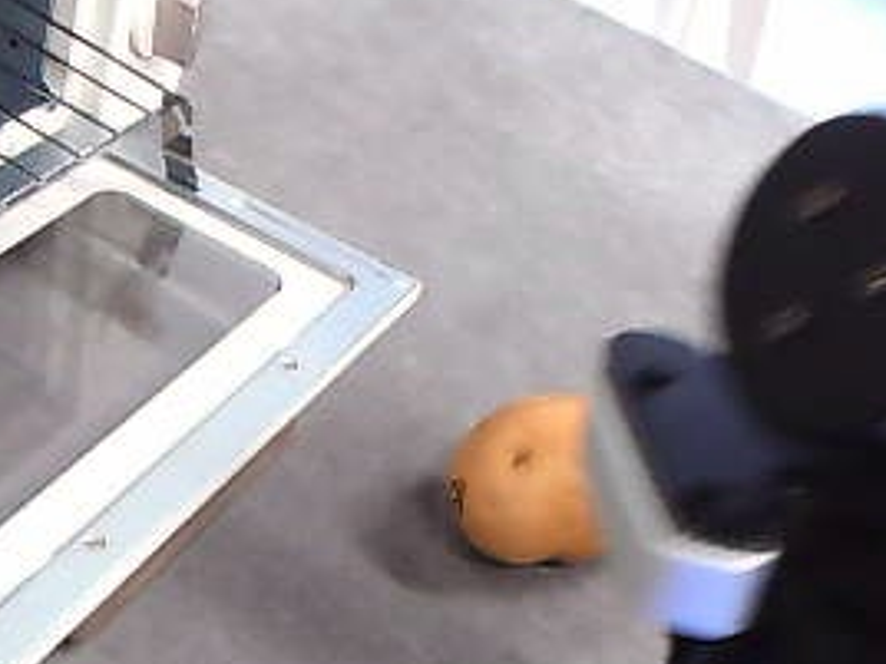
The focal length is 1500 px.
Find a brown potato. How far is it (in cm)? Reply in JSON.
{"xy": [517, 474], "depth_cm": 53.5}
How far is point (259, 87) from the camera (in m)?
0.76
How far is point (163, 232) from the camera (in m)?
0.65
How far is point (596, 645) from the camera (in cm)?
54.8
